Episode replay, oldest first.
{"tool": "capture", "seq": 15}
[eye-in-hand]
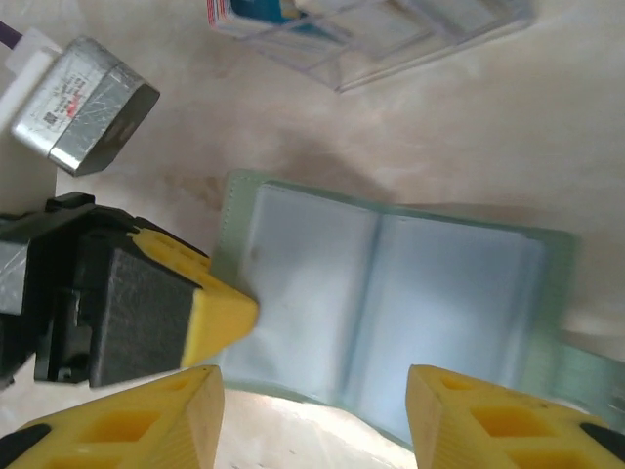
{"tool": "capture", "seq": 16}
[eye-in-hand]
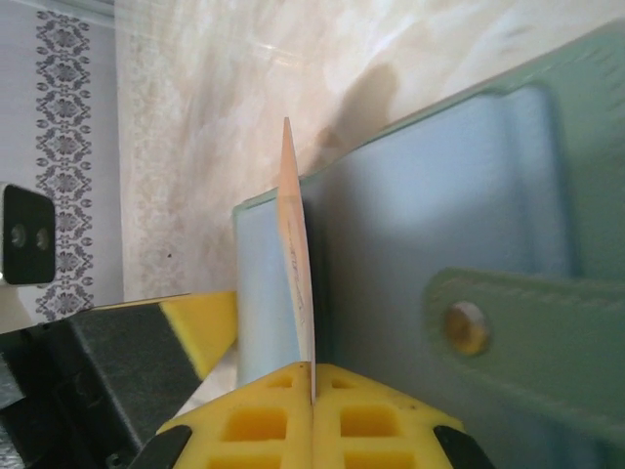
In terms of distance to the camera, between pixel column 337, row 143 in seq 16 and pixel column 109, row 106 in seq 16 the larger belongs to pixel column 109, row 106 in seq 16.
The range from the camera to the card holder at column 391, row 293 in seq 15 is 18.0 cm.
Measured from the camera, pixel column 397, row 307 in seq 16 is 9.0 cm away.
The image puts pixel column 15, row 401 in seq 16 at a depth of 12.9 cm.
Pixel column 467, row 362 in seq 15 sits 15.9 cm from the camera.
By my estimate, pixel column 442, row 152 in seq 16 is 7.9 cm from the camera.
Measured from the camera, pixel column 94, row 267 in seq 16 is 57.2 cm away.
